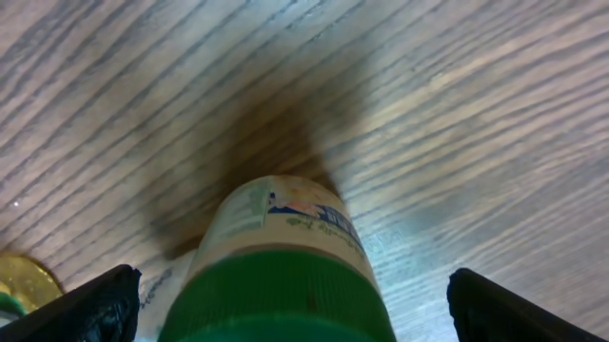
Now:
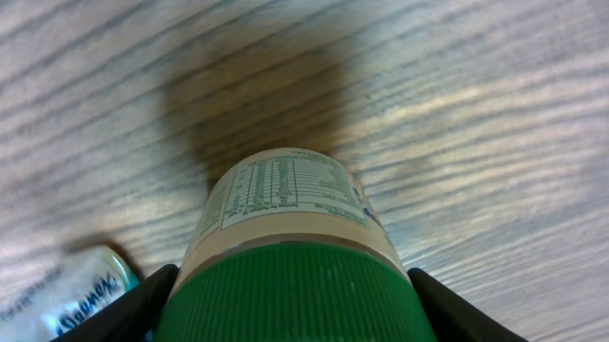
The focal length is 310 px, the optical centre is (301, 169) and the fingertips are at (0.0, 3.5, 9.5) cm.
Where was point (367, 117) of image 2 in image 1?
[415, 89]
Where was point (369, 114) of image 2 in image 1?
[416, 86]
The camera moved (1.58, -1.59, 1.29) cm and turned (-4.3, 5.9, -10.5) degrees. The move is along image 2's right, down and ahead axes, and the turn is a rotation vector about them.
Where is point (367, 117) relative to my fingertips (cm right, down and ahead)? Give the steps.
In image 1: (415, 89)
Lens distortion: small
With the camera's turn undone = (415, 89) rotated by (4.3, -5.9, 10.5) degrees = (396, 86)
Shift in y = 86 - 117 = -31 px
Pixels from centre = 86 - 169 = -83 px
Depth = (focal length · move down - pixels from centre · move ahead) / shift = (310 · (-1.59) - (-83) · 1.29) / (-31) = (-492.9 - (-107.07)) / (-31) = -385.83 / (-31) = 12.4 cm
Right of the camera = (x - centre x) · depth / focal length = (367 - 301) · 12.4 / 310 = 2.6 cm
Down from the camera = (y - centre y) · depth / focal length = (117 - 169) · 12.4 / 310 = -2.1 cm
Offset = (right, down, depth) - fingertips = (2.6, -2.1, 12.4) - (0.0, 3.5, 9.5) = (2.6, -5.6, 2.9) cm
Is that point where the fingertips would close? no
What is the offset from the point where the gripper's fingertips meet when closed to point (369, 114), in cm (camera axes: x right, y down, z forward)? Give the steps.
In image 1: (416, 86)
Lens distortion: small
With the camera's turn undone = (416, 86) rotated by (4.3, -5.9, 10.5) degrees = (398, 83)
Shift in y = 83 - 114 = -31 px
Pixels from centre = 83 - 169 = -86 px
Depth = (focal length · move down - pixels from centre · move ahead) / shift = (310 · (-1.59) - (-86) · 1.29) / (-31) = (-492.9 - (-110.94)) / (-31) = -381.96 / (-31) = 12.3 cm
Right of the camera = (x - centre x) · depth / focal length = (369 - 301) · 12.3 / 310 = 2.7 cm
Down from the camera = (y - centre y) · depth / focal length = (114 - 169) · 12.3 / 310 = -2.2 cm
Offset = (right, down, depth) - fingertips = (2.7, -2.2, 12.3) - (0.0, 3.5, 9.5) = (2.7, -5.7, 2.8) cm
Is that point where the fingertips would close? no
